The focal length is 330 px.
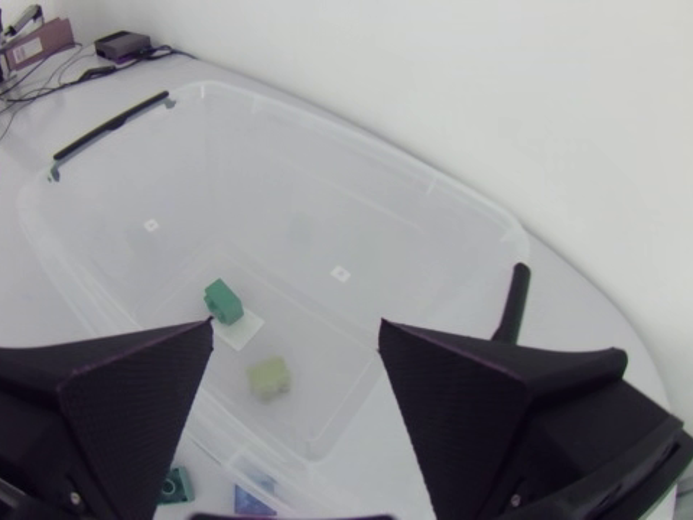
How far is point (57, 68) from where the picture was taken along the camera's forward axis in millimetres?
630

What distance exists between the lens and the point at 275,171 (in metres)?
0.251

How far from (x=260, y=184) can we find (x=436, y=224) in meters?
0.150

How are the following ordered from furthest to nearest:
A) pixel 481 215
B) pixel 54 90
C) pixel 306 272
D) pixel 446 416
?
pixel 54 90 → pixel 306 272 → pixel 481 215 → pixel 446 416

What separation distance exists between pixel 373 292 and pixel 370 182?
0.329ft

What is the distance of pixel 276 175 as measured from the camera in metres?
0.253

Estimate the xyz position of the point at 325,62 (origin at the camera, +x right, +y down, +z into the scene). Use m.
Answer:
(-0.027, -0.344, 0.502)

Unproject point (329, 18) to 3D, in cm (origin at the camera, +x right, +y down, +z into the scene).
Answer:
(-1.3, -39.5, 43.3)

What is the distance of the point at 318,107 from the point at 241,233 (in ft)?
1.165

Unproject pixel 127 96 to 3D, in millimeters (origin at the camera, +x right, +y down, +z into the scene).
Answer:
(-461, -355, 527)

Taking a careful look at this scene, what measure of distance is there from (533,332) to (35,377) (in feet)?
1.406

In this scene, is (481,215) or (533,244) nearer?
(481,215)

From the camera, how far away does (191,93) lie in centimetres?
22.4

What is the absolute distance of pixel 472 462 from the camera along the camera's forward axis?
0.060m

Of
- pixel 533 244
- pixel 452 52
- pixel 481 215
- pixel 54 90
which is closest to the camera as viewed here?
pixel 481 215

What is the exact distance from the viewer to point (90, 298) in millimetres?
106

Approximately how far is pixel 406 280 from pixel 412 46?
1.174ft

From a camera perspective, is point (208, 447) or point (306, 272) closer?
point (208, 447)

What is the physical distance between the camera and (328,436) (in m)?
0.250

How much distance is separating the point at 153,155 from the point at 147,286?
0.146m

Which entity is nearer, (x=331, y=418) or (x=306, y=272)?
(x=331, y=418)

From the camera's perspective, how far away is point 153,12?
2.093ft

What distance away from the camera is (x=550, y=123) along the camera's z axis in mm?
350
